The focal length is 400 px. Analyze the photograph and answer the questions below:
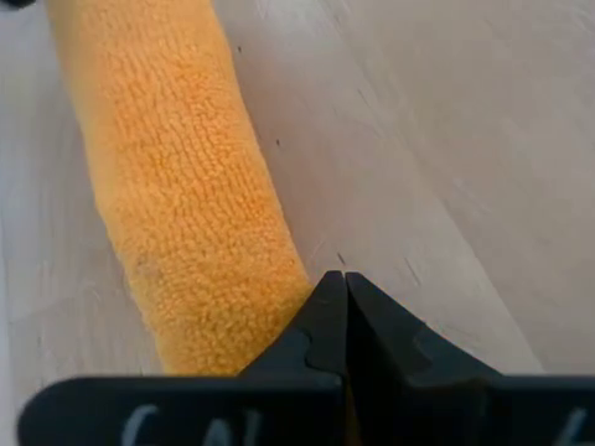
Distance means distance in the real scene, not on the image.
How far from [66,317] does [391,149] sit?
0.11m

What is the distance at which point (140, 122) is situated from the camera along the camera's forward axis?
0.342ft

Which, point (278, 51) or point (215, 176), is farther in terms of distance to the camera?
point (278, 51)

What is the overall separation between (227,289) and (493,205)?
7.5 cm

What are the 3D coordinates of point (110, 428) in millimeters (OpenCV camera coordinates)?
(-17, 18, 36)

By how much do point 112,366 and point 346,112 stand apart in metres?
0.10

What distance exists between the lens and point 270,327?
92 millimetres

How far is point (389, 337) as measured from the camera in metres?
0.07

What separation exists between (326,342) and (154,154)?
0.216ft

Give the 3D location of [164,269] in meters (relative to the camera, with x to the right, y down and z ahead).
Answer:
(-0.031, 0.011, 0.096)

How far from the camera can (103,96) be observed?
0.352ft

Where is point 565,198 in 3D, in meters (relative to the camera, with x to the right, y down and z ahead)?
(0.072, -0.007, 0.105)

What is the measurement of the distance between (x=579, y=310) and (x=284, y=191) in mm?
84

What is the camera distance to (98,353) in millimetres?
121

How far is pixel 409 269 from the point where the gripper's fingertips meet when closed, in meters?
0.02

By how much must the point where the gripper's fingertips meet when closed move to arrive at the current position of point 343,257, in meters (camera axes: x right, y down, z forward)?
(-0.002, -0.009, 0.005)

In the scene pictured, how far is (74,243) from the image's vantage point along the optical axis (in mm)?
136

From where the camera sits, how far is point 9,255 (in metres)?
0.14

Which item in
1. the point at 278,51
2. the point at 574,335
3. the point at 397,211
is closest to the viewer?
the point at 574,335

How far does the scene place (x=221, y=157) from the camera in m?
0.10

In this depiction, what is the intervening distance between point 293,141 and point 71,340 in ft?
0.30

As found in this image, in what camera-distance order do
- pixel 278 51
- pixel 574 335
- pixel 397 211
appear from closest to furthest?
pixel 574 335, pixel 397 211, pixel 278 51

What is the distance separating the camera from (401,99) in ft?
0.42

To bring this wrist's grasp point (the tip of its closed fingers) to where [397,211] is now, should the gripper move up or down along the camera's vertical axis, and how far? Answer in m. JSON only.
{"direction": "up", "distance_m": 0.022}

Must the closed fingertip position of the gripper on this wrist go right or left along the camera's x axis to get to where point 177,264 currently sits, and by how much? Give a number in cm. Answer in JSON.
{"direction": "left", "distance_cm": 4.3}

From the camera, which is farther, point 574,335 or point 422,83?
point 422,83

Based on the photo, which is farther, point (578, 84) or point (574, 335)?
point (578, 84)
